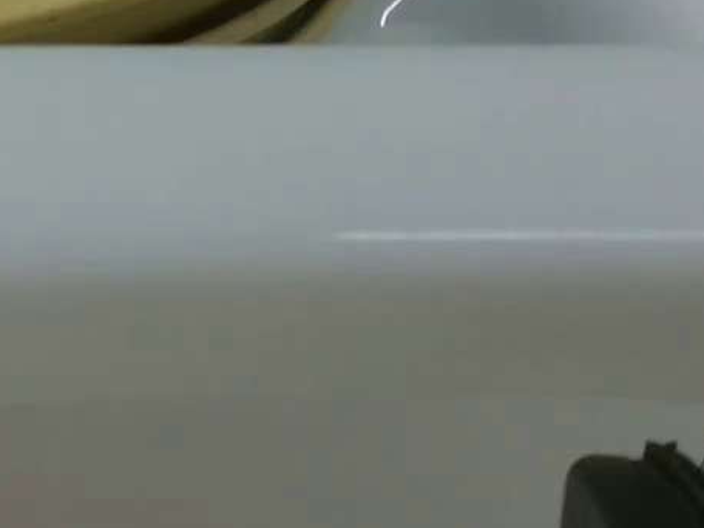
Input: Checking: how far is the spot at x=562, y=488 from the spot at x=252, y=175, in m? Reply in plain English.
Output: The straight-line distance between the spot at x=562, y=488 and the spot at x=252, y=175 is 0.047 m.
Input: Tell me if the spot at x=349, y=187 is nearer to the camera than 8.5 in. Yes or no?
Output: Yes.
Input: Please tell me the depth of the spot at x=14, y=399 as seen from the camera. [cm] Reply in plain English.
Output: Looking through the camera, the spot at x=14, y=399 is about 11.8 cm away.
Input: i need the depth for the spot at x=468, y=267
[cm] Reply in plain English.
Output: From where the picture was taken, the spot at x=468, y=267 is about 11.5 cm away.
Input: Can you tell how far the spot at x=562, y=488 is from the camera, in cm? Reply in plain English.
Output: In this image, the depth of the spot at x=562, y=488 is roughly 13.9 cm.
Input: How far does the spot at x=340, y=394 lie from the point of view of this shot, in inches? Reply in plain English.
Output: The spot at x=340, y=394 sits 4.9 in from the camera.
